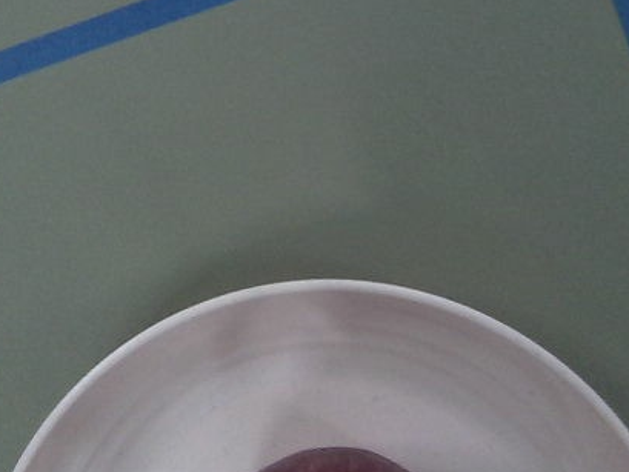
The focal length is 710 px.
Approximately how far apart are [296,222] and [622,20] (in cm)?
11.9

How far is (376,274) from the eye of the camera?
22.4cm

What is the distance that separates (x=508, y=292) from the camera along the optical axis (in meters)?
0.223

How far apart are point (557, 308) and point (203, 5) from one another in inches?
5.77

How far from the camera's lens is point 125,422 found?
21.2 cm

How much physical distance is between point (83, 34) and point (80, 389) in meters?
0.113

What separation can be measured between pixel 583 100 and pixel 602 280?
56mm

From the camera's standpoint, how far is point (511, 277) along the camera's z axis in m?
0.223

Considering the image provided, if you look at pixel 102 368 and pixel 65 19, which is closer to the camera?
pixel 102 368

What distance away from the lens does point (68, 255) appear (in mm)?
228

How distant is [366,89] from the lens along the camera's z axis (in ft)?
0.741

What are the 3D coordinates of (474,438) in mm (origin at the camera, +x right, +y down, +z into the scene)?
(47, 60, 213)

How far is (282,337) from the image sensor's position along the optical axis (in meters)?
0.211

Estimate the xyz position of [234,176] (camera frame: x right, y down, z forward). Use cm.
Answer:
(-2.5, -1.9, 22.6)

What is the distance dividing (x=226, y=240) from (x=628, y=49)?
0.138m

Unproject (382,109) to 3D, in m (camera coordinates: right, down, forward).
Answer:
(0.021, -0.040, 0.225)

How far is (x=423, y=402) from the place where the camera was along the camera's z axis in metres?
0.214

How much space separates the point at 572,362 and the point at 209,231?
12.0cm

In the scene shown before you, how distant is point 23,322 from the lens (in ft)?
0.747

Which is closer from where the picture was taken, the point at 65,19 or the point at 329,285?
the point at 329,285
